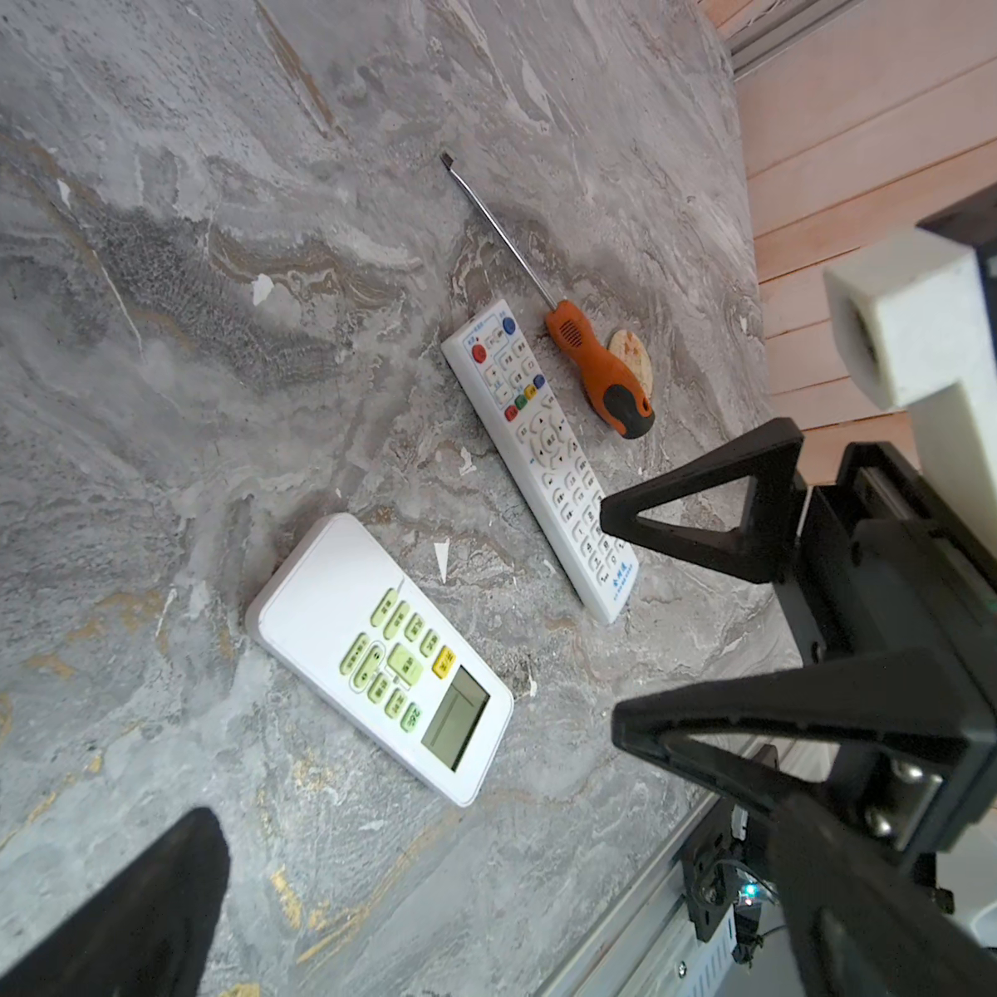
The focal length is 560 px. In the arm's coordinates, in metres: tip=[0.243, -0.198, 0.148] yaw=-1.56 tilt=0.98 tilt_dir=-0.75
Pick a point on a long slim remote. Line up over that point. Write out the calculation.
Long slim remote: pixel (542, 458)
Going straight down, the gripper lands at: (197, 733)
Error right in the image ≈ 0.156 m
Error up in the image ≈ 0.114 m
Image right, in the arm's axes = (cos(yaw), sin(yaw)) = (cos(-1.56), sin(-1.56)) = (0.011, -1.000)
Image up, in the arm's axes = (-sin(yaw), cos(yaw)) = (1.000, 0.011)
Move = error right × image right + error up × image up = 0.156 × (0.011, -1.000) + 0.114 × (1.000, 0.011) = (0.116, -0.155) m
Goal = tip + move = (0.243, -0.198) + (0.116, -0.155) = (0.359, -0.353) m
Distance to move = √(0.116² + (-0.155)²) = 0.194 m
Already lined up (within 0.02 m)? 0.194 ≥ 0.02, so no
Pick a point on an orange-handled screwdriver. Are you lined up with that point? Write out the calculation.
Orange-handled screwdriver: pixel (598, 370)
Going straight down, the gripper lands at: (197, 733)
Error right in the image ≈ 0.214 m
Error up in the image ≈ 0.179 m
Image right, in the arm's axes = (cos(yaw), sin(yaw)) = (cos(-1.56), sin(-1.56)) = (0.011, -1.000)
Image up, in the arm's axes = (-sin(yaw), cos(yaw)) = (1.000, 0.011)
Move = error right × image right + error up × image up = 0.214 × (0.011, -1.000) + 0.179 × (1.000, 0.011) = (0.181, -0.212) m
Goal = tip + move = (0.243, -0.198) + (0.181, -0.212) = (0.424, -0.410) m
Distance to move = √(0.181² + (-0.212)²) = 0.279 m
Lined up (within 0.02 m)? 0.279 ≥ 0.02, so no
